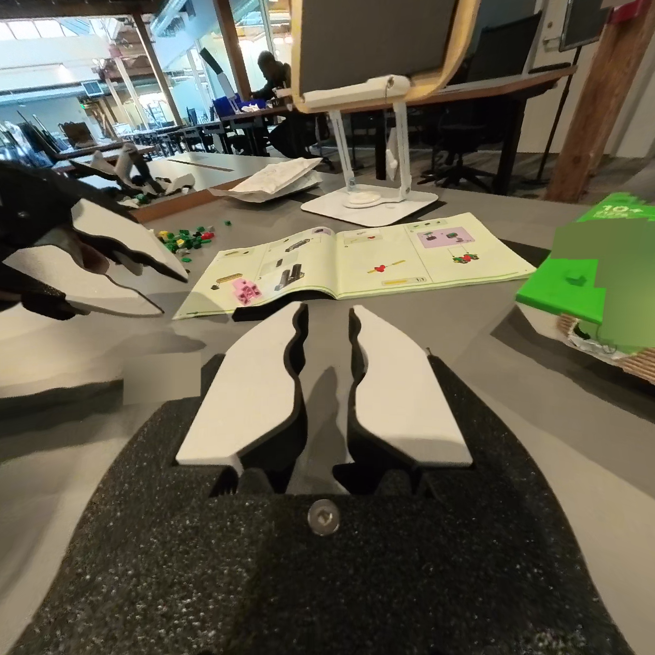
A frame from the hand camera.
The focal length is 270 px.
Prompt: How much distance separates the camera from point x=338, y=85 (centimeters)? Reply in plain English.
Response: From the lens, point x=338, y=85 is about 41.2 centimeters away.

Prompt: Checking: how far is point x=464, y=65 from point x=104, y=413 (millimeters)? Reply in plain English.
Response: In the real scene, point x=464, y=65 and point x=104, y=413 are separated by 3154 millimeters, point to point.

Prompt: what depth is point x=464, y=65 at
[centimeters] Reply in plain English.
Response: In camera coordinates, point x=464, y=65 has a depth of 216.8 centimeters.

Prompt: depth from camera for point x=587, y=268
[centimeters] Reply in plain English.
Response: The camera is separated from point x=587, y=268 by 16.6 centimeters.

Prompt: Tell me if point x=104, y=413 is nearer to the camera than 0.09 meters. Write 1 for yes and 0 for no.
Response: 0

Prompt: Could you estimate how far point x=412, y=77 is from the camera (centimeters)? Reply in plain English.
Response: The camera is separated from point x=412, y=77 by 33.2 centimeters.

